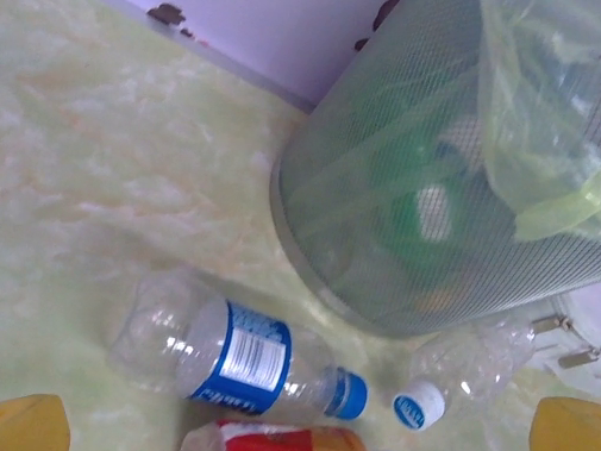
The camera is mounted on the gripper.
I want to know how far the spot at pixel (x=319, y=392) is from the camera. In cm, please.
around 26.5 cm
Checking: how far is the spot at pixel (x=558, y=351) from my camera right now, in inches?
around 16.5 in
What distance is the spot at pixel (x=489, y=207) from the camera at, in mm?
around 241 mm
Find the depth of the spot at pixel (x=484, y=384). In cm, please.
around 33.8 cm
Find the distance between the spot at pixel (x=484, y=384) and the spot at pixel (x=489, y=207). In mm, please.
around 163 mm
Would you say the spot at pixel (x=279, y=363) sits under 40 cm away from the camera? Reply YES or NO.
YES
